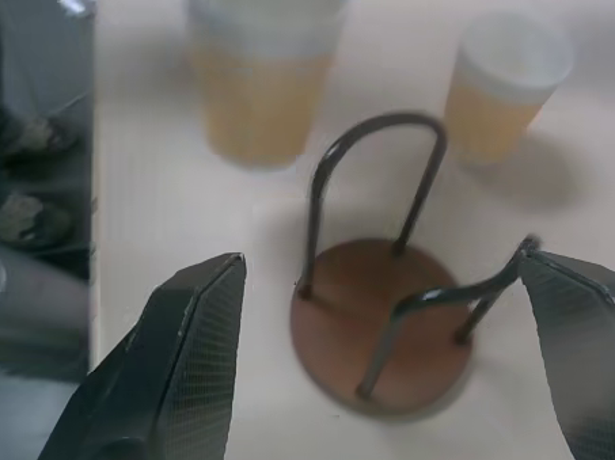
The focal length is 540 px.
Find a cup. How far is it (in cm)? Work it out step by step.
Location: (516, 60)
Endpoints: (458, 56), (537, 115)
Apparent size = sqrt((537 - 458)^2 + (115 - 56)^2) = 99 px
Real size: about 6.2 cm
Depth = focal length * real size / apparent size = 540 * 6.2 / 99 = 33.8 cm
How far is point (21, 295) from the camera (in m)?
0.439
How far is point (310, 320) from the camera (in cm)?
30.1
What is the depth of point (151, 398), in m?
0.062
